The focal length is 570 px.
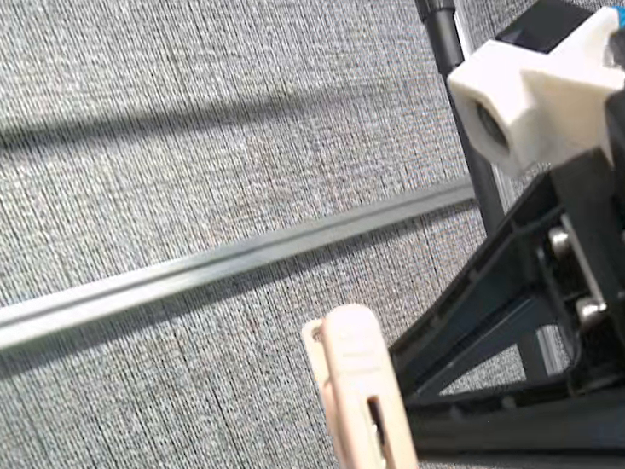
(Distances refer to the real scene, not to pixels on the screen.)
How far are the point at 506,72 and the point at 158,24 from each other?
59.1 centimetres

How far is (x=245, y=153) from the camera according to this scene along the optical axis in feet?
2.371

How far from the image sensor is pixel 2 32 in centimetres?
63.2

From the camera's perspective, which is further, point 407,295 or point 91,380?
point 407,295

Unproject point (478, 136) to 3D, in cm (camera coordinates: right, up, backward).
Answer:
(5.7, 3.1, -19.3)

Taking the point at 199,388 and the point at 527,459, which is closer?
the point at 527,459

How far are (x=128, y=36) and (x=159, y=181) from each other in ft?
0.446

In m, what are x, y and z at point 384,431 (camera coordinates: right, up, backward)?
(0.015, -0.040, -0.119)

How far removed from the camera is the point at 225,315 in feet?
2.218

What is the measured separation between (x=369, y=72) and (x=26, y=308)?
0.495m

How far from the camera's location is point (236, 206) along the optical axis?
0.704 m

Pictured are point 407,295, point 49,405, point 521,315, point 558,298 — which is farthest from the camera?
point 407,295

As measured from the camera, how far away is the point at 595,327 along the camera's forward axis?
0.345ft

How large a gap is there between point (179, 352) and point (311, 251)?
0.191 m

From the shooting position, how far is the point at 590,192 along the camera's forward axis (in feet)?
0.399

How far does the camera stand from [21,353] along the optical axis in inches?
23.05

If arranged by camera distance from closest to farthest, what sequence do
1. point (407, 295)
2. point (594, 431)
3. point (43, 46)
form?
point (594, 431) < point (43, 46) < point (407, 295)

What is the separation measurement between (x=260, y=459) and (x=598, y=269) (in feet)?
2.003

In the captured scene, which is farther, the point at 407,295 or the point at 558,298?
the point at 407,295

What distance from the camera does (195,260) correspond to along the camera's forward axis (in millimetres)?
635

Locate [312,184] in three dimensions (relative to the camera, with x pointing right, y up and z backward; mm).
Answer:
(9, 54, -756)

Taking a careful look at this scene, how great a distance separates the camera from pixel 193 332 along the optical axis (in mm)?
657

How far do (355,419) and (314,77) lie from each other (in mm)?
702
